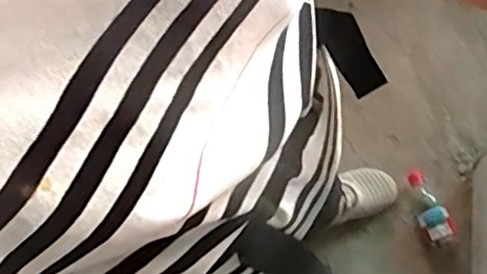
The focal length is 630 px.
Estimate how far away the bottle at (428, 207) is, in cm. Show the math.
Opposite edges: (407, 174), (451, 240)
Actual span ≈ 17.0 cm
Span in the image = √((451 − 407)² + (240 − 174)²) = 79 px
Depth = focal length × actual span ÷ span in the image = 630 × 17.0 ÷ 79 = 135.6 cm
